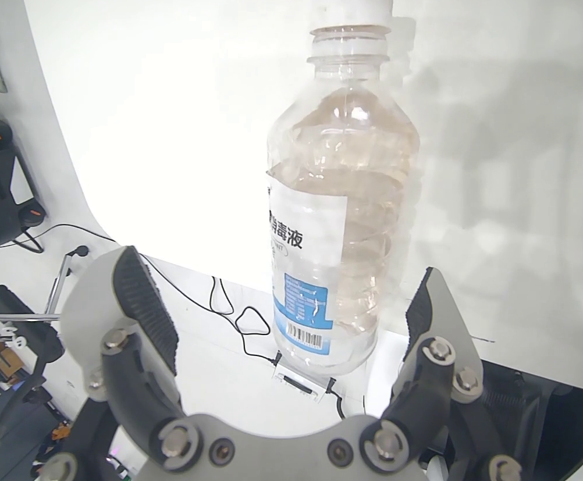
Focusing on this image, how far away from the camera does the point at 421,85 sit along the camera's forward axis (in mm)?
132

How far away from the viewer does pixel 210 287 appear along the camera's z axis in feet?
3.98

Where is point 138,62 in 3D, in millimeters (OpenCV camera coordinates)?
(-104, -121, 185)

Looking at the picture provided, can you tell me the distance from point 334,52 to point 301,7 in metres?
0.07

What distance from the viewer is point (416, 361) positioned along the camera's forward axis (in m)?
0.08

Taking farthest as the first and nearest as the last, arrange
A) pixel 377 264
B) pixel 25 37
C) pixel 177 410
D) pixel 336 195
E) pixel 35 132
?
pixel 35 132
pixel 25 37
pixel 377 264
pixel 336 195
pixel 177 410

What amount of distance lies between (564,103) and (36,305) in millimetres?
2982

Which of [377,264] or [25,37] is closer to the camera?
[377,264]

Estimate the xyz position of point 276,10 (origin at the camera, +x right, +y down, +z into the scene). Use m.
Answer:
(-0.008, -0.116, 0.141)

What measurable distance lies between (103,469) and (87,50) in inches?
10.26

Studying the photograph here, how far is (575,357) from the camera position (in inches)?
6.21

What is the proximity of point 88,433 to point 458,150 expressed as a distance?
0.589 ft

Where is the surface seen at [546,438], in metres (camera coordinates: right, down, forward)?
(0.558, 0.429, 0.545)

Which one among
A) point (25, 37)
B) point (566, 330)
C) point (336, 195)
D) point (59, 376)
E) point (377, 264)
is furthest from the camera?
point (59, 376)

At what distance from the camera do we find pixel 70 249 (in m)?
1.53

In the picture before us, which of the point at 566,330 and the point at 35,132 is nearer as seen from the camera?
the point at 566,330

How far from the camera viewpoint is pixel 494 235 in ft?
0.48

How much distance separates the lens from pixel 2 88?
3.787 ft

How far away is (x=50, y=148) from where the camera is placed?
1211 mm

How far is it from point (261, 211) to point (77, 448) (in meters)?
0.16

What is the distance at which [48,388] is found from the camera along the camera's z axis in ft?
12.56

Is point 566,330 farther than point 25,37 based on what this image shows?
No

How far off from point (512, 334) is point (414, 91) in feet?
0.51
